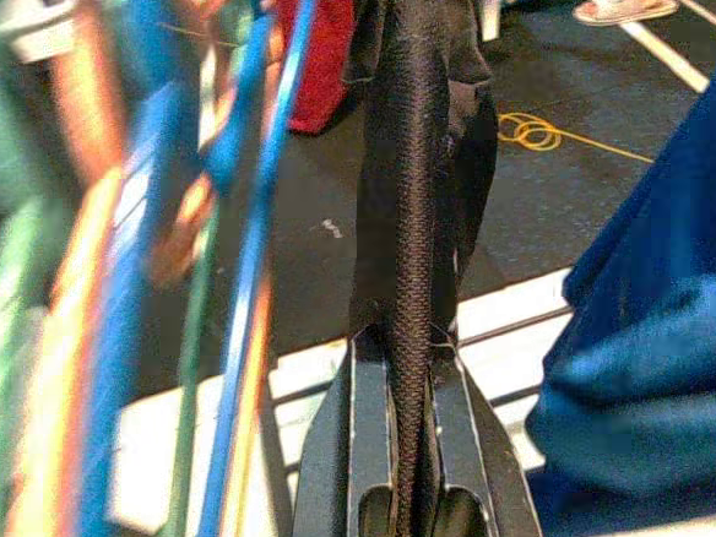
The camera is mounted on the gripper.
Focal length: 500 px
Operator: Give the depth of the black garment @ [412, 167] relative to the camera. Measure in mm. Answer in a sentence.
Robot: In camera coordinates, the black garment @ [412, 167] has a depth of 102 mm.
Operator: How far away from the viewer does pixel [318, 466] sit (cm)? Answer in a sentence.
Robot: Relative to the camera, pixel [318, 466] sits at a depth of 6.8 cm.
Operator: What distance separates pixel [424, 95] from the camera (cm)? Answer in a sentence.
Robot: Pixel [424, 95] is at a depth of 11.0 cm.
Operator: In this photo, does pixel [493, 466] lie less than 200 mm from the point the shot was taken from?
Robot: Yes.
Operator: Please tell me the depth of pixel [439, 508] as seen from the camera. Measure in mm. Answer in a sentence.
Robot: The depth of pixel [439, 508] is 68 mm.
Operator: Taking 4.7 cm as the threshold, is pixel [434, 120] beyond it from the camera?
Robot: Yes.
